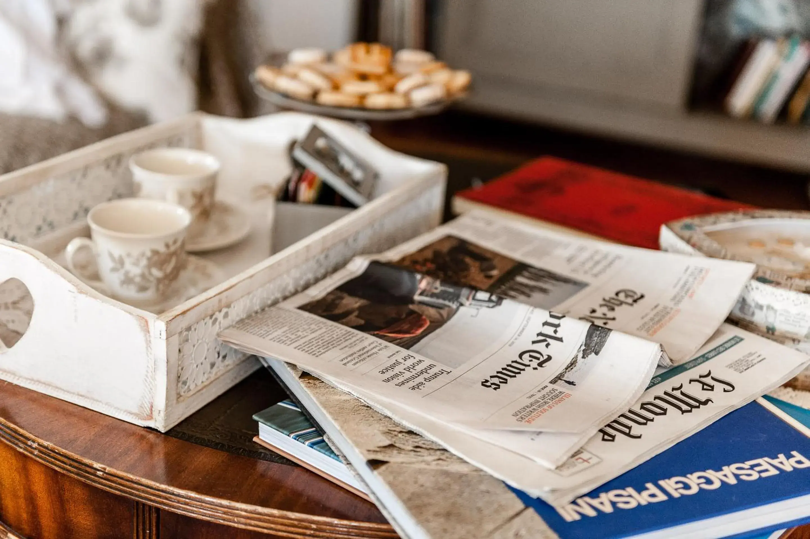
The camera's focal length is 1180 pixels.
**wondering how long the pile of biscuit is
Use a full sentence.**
The estimate for the length of the pile of biscuit is 23 centimeters.

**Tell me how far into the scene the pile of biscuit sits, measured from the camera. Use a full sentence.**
The photo places the pile of biscuit at a depth of 129 centimeters.

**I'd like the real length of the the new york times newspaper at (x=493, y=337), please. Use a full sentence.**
Tip to tip, the the new york times newspaper at (x=493, y=337) measures about 36 centimeters.

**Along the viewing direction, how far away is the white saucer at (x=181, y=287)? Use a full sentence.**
Looking through the camera, the white saucer at (x=181, y=287) is about 93 centimeters away.

